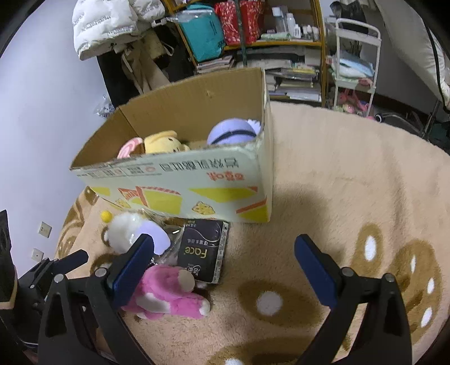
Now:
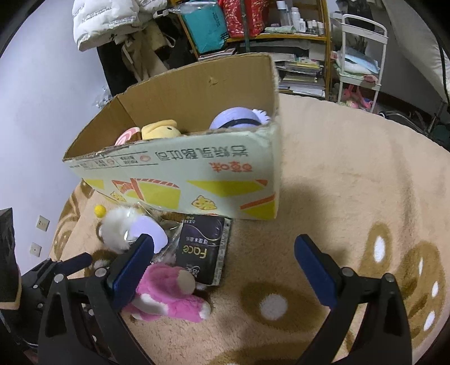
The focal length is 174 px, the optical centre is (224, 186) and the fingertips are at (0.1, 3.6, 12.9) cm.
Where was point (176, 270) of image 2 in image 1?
[177, 270]
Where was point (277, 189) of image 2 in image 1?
[269, 195]
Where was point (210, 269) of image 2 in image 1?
[210, 268]
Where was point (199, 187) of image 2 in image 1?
[199, 194]
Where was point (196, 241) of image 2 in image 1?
[197, 243]
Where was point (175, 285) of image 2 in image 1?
[176, 284]
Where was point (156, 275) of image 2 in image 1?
[158, 274]
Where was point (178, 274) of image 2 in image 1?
[178, 273]
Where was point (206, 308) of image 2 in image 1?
[206, 305]
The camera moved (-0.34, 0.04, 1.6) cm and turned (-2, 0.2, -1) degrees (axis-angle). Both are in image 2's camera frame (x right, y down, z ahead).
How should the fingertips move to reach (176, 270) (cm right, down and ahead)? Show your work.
Same point in image 1: (177, 270)
Lens distortion: too large to triangulate
Estimated depth ≈ 12.3 cm
Right of the camera ≈ -3.8 cm
Down from the camera ≈ 6.7 cm
From the fingertips = (right, down, depth) - fingertips = (-3.8, 6.7, 12.3) - (0.1, 3.6, 12.9) = (-3.9, 3.1, -0.6) cm
Between the fingers? no
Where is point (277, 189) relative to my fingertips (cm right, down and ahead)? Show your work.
Same point in image 1: (269, 195)
Lens distortion: small
Without the rotation = (269, 195) rotated by (2, -0.2, 1) degrees = (268, 190)
Disparity in x = 268 - 277 = -9 px, too small to triangulate
Estimated depth ≈ 12.6 cm
Right of the camera ≈ 4.0 cm
Down from the camera ≈ 0.2 cm
From the fingertips = (right, down, depth) - fingertips = (4.0, 0.2, 12.6) - (0.1, 3.6, 12.9) = (3.9, -3.4, -0.3) cm
Between the fingers? no
